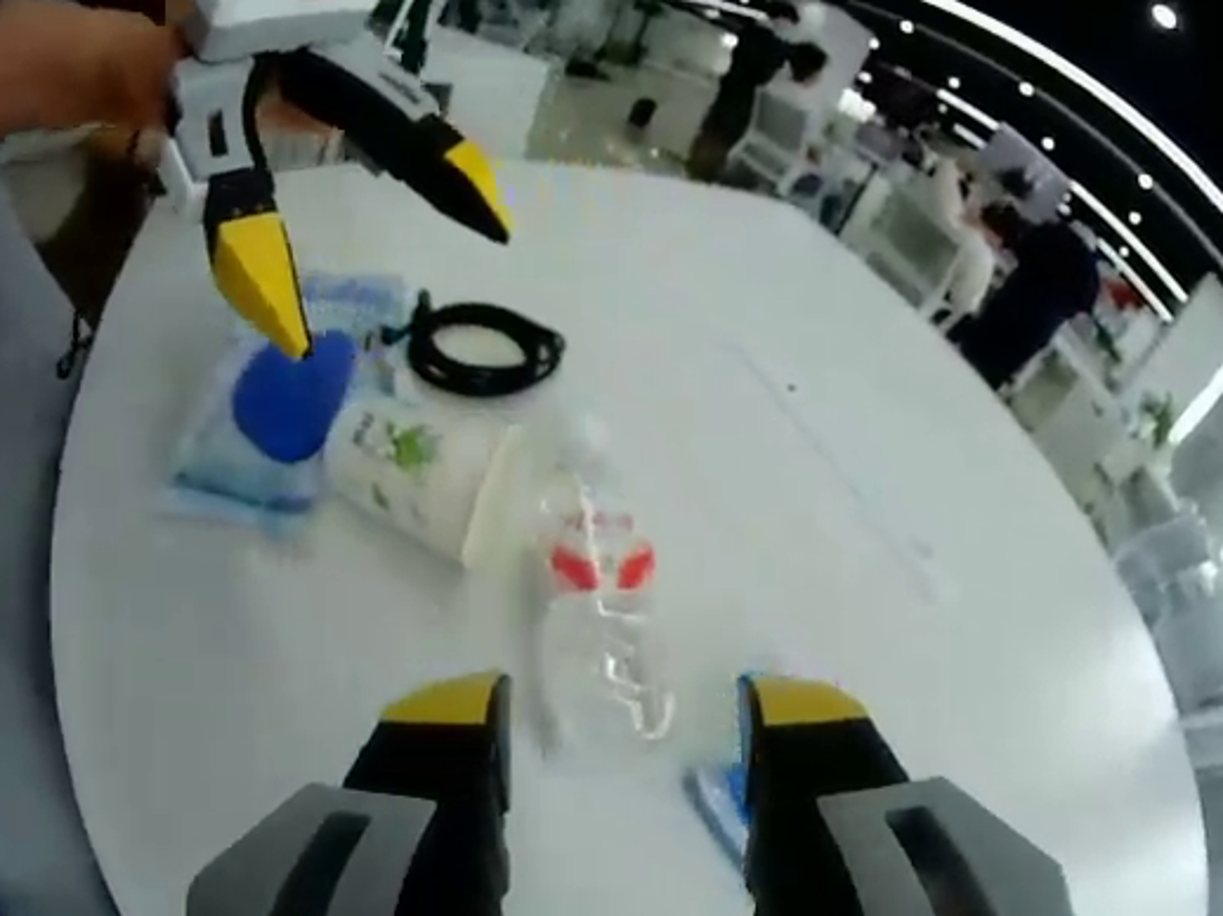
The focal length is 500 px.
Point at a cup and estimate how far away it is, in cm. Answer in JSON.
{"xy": [433, 470], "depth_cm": 20.2}
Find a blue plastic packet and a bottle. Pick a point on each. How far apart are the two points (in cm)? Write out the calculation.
Blue plastic packet: pixel (249, 468), depth ~ 22.2 cm
Bottle: pixel (605, 692), depth ~ 22.4 cm
Difference across the image ~ 22.5 cm
Depth difference = 22.4 - 22.2 = 0.2 cm
Total distance = sqrt(difference across the image**2 + depth difference**2) = sqrt(22.5**2 + 0.2**2) = 22.5 cm
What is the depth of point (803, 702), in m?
0.091
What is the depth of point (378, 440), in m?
0.204
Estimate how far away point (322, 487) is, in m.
0.230
